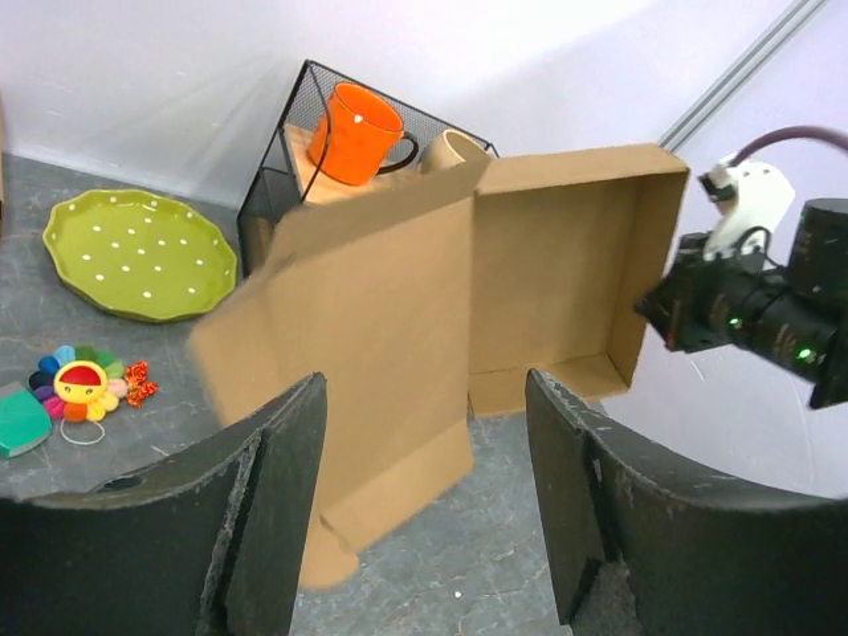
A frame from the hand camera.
Depth of the box at x=425, y=290 from the viewer?
16.5 inches.
